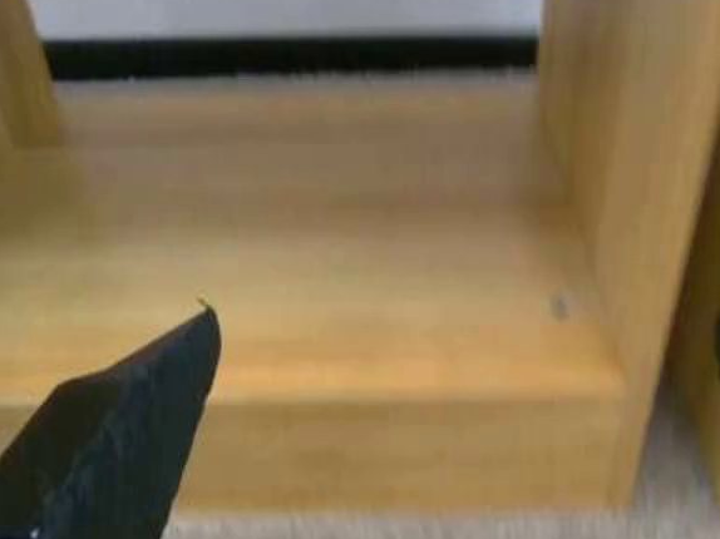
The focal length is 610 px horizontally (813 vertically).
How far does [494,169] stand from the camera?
1.911ft

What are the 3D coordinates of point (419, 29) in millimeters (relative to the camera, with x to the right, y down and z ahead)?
(97, -286, 993)

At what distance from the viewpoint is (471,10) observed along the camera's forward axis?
970 millimetres

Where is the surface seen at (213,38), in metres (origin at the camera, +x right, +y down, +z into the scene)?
(-0.232, -0.278, 1.036)

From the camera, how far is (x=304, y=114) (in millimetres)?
679

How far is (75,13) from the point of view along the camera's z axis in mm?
1046

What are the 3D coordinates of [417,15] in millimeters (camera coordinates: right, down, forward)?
(93, -299, 984)

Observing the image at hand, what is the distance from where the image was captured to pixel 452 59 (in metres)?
1.00

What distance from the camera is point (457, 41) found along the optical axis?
0.99 metres

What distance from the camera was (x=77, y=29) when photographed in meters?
1.06

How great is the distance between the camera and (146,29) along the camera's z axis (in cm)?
104.4

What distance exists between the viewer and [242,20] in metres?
1.02
